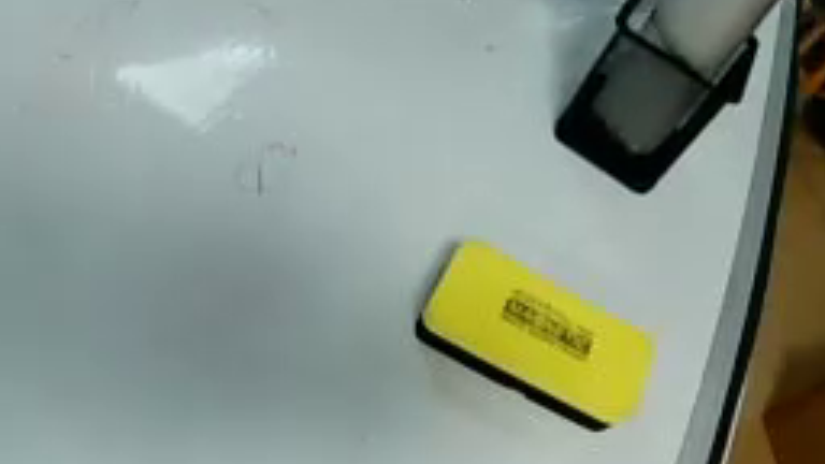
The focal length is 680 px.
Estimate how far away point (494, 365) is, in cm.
30.3
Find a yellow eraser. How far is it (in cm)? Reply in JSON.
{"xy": [497, 317], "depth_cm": 31.4}
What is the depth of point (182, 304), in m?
0.293
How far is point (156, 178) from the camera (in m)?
0.320
